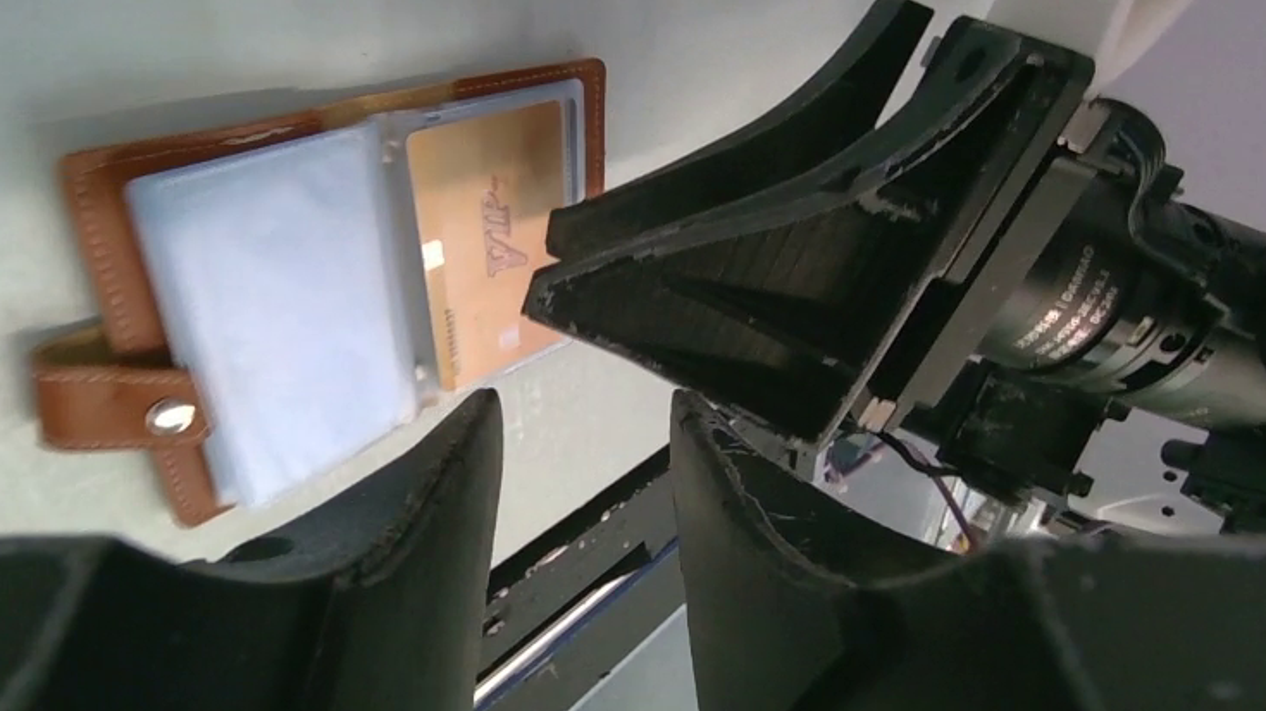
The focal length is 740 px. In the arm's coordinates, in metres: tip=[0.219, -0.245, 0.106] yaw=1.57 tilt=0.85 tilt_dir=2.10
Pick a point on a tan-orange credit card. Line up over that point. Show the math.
Tan-orange credit card: pixel (488, 176)
Where the gripper would land: (362, 276)
Gap right in the picture: about 0.044 m
Gap up in the picture: about 0.019 m
Picture right, in the arm's axes = (cos(yaw), sin(yaw)) = (cos(1.57), sin(1.57)) = (0.001, 1.000)
Picture up, in the arm's axes = (-sin(yaw), cos(yaw)) = (-1.000, 0.001)
Move = gap right * picture right + gap up * picture up = 0.044 * (0.001, 1.000) + 0.019 * (-1.000, 0.001) = (-0.019, 0.044) m
New position = tip + move = (0.219, -0.245) + (-0.019, 0.044) = (0.200, -0.201) m
Distance to move = sqrt((-0.019)^2 + 0.044^2) = 0.048 m
Lined up already (within 0.02 m)? 0.048 >= 0.02, so no
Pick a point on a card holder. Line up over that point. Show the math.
Card holder: pixel (117, 400)
Where the gripper would land: (362, 276)
Gap right in the picture: about -0.065 m
Gap up in the picture: about -0.011 m
Picture right, in the arm's axes = (cos(yaw), sin(yaw)) = (cos(1.57), sin(1.57)) = (0.001, 1.000)
Picture up, in the arm's axes = (-sin(yaw), cos(yaw)) = (-1.000, 0.001)
Move = gap right * picture right + gap up * picture up = -0.065 * (0.001, 1.000) + (-0.011) * (-1.000, 0.001) = (0.011, -0.065) m
New position = tip + move = (0.219, -0.245) + (0.011, -0.065) = (0.230, -0.310) m
Distance to move = sqrt(0.011^2 + (-0.065)^2) = 0.066 m
Lined up already (within 0.02 m)? 0.066 >= 0.02, so no
